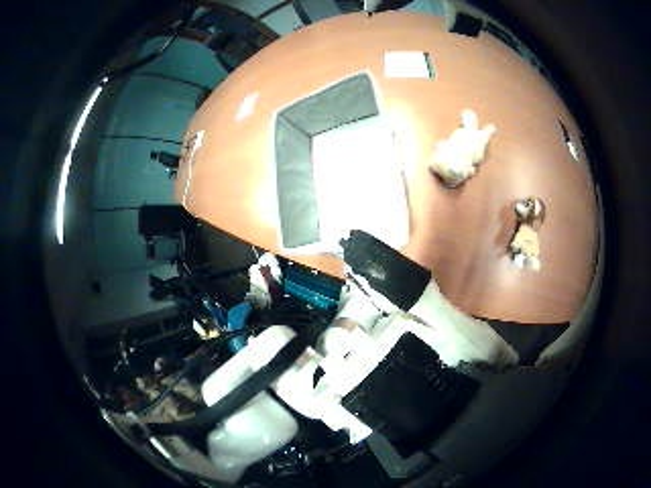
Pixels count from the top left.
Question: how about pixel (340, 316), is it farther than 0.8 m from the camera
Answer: no

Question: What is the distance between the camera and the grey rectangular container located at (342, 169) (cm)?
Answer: The depth is 39.2 cm.

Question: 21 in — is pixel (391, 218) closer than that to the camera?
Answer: yes

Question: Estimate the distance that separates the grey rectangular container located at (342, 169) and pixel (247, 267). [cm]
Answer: Approximately 133.8 cm.

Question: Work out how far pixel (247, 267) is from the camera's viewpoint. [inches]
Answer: Approximately 54.0 in.

